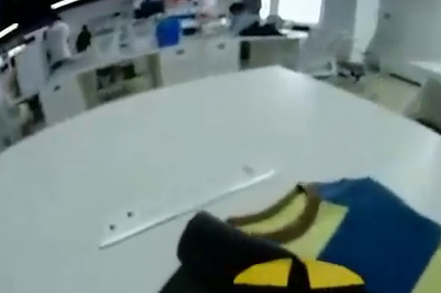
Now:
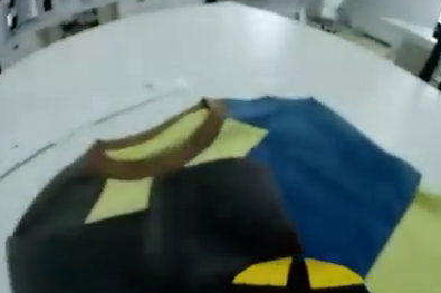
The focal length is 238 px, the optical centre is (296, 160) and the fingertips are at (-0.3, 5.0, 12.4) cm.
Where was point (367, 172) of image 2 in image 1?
[409, 231]
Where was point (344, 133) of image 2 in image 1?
[393, 203]
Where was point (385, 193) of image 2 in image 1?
[418, 245]
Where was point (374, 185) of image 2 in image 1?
[411, 240]
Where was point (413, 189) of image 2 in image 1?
[438, 240]
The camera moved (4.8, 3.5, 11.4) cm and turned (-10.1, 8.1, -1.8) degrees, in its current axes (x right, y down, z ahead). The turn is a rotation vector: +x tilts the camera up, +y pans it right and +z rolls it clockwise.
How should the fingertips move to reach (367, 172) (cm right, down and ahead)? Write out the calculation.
Same point in image 1: (409, 231)
Lens distortion: too large to triangulate
Depth by eye ≈ 18.6 cm
Right of the camera ≈ 5.8 cm
Down from the camera ≈ 0.9 cm
From the fingertips = (right, down, depth) - fingertips = (5.8, 0.9, 18.6) - (-0.3, 5.0, 12.4) = (6.1, -4.1, 6.2) cm
Between the fingers? no
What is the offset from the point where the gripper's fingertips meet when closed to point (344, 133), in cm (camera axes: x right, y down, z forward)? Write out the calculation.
Same point in image 1: (393, 203)
Lens distortion: too large to triangulate
Depth by eye ≈ 21.8 cm
Right of the camera ≈ 4.5 cm
Down from the camera ≈ -2.6 cm
From the fingertips = (right, down, depth) - fingertips = (4.5, -2.6, 21.8) - (-0.3, 5.0, 12.4) = (4.8, -7.6, 9.4) cm
Between the fingers? no
